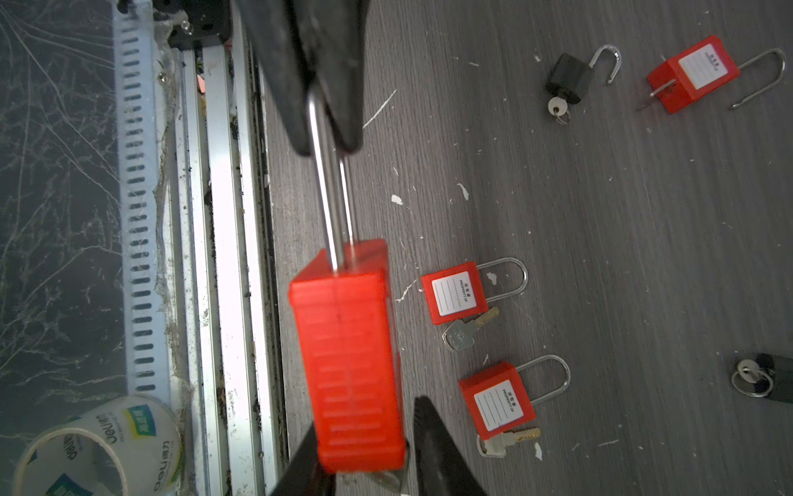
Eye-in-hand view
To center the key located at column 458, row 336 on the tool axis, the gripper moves 7.0 centimetres to the right and 8.2 centimetres down.
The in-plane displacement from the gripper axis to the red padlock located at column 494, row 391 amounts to 9.1 centimetres to the right and 10.2 centimetres down.
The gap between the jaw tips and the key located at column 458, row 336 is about 16.1 centimetres.
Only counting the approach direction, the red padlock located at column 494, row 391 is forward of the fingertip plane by 8.4 centimetres.
